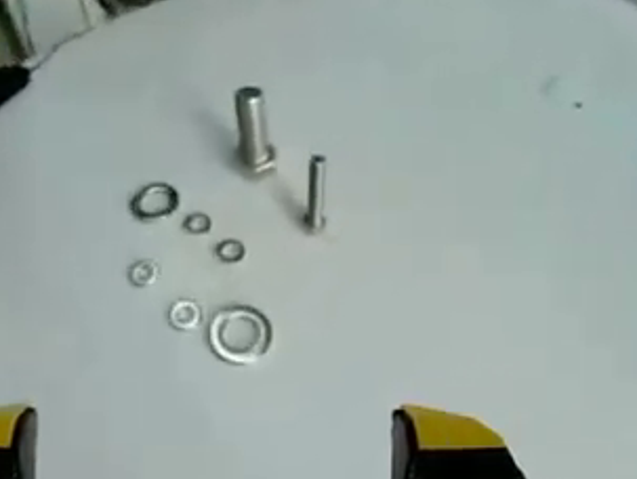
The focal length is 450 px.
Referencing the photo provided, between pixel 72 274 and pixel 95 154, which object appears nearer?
pixel 72 274

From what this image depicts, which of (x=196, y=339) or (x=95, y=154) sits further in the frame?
(x=95, y=154)

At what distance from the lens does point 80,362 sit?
0.746 ft

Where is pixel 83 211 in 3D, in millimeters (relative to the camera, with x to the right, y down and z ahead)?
(-171, -20, 294)

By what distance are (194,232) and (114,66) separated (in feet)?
0.838

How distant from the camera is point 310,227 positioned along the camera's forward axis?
0.296 meters

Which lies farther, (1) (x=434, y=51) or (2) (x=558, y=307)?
(1) (x=434, y=51)

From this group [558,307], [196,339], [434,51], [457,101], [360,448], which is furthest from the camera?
[434,51]

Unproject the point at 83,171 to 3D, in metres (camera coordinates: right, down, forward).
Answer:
(-0.187, -0.055, 0.319)

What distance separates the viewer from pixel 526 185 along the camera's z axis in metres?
0.333

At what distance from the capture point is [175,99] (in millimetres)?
375

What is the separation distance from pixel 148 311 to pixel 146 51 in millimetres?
319

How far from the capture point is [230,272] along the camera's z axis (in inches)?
10.73

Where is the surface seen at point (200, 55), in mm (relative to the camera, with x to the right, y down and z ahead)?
(-114, -191, 423)

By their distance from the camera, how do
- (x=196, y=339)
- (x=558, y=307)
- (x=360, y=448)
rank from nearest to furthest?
(x=360, y=448)
(x=196, y=339)
(x=558, y=307)

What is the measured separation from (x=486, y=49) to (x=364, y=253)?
0.328 m

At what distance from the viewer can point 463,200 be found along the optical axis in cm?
31.8

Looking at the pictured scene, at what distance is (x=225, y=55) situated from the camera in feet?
1.387

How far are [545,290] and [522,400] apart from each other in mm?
79

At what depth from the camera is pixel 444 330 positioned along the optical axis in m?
0.258

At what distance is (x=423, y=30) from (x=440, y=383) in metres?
0.398

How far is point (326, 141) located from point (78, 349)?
0.773ft

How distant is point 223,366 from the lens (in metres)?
0.236
